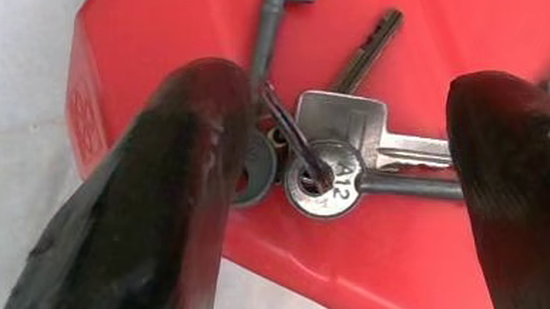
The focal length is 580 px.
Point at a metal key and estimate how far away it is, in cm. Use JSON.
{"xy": [355, 120], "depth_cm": 14.1}
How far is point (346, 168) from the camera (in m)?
0.14
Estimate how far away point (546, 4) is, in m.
0.15
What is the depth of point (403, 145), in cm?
14.1
